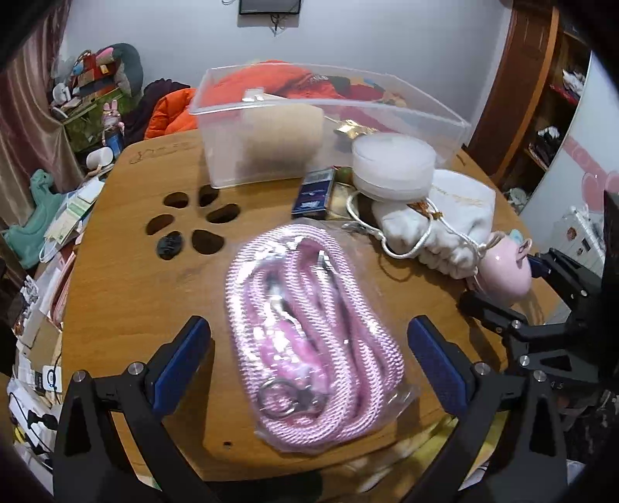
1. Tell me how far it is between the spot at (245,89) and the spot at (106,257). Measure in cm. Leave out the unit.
24.3
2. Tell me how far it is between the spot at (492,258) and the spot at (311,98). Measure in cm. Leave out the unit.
28.4
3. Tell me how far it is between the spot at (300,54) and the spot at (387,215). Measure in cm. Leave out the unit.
178.4
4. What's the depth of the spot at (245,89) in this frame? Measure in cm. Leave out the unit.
23.9
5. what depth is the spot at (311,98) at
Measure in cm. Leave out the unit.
27.4
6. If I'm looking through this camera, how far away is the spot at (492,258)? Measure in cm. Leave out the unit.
13.3
